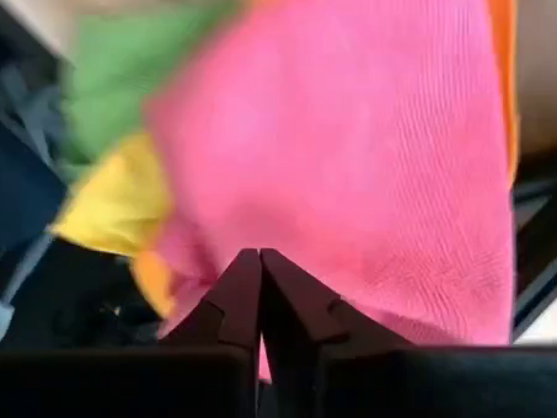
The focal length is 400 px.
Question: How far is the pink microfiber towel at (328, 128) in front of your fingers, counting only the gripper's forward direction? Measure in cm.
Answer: 5.6cm

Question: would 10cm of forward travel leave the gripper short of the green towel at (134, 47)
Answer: yes

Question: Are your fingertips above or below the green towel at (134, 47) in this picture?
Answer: below

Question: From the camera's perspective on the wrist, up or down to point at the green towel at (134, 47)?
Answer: up

